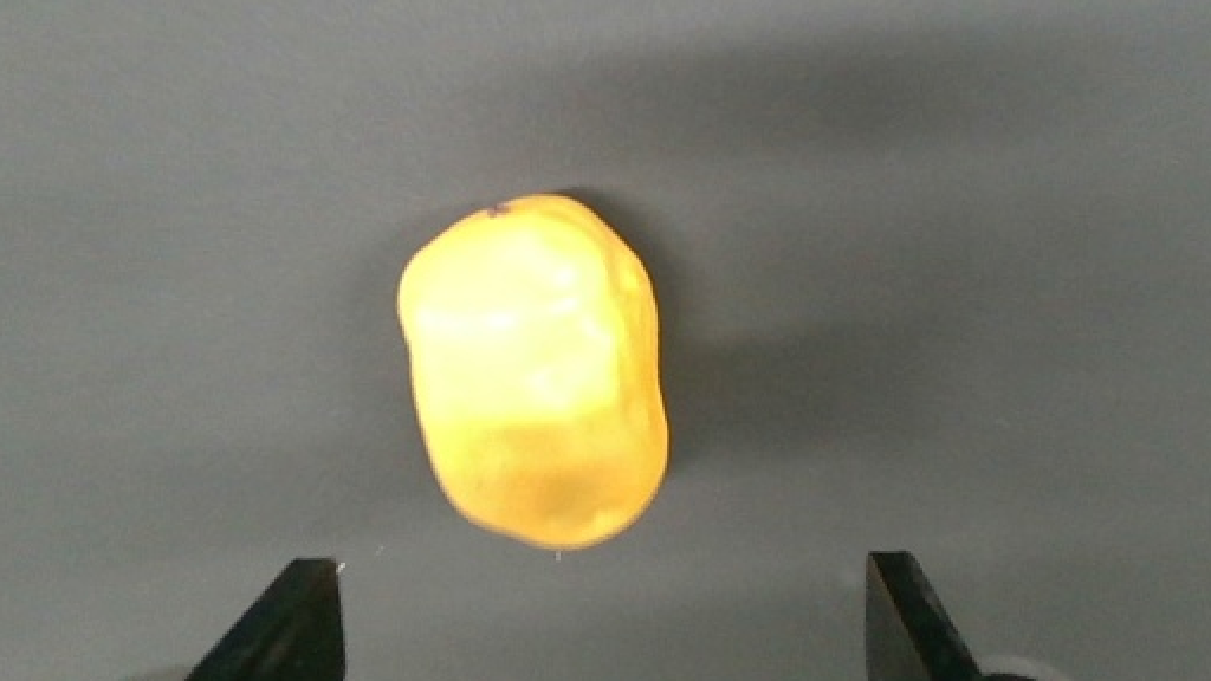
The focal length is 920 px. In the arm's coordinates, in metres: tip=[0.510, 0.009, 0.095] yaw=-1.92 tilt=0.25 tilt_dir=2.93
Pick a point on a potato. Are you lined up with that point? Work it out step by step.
Potato: pixel (535, 370)
Spot straight below the gripper: (612, 446)
Gap right in the image ≈ -0.017 m
Gap up in the image ≈ 0.020 m
Image right, in the arm's axes = (cos(yaw), sin(yaw)) = (cos(-1.92), sin(-1.92)) = (-0.342, -0.940)
Image up, in the arm's axes = (-sin(yaw), cos(yaw)) = (0.940, -0.342)
Move = gap right · image right + gap up · image up = -0.017 · (-0.342, -0.940) + 0.020 · (0.940, -0.342) = (0.025, 0.009) m
Goal = tip + move = (0.510, 0.009) + (0.025, 0.009) = (0.535, 0.018) m
Length of the move = √(0.025² + 0.009²) = 0.027 m
Lined up (within 0.02 m)? 0.027 ≥ 0.02, so no
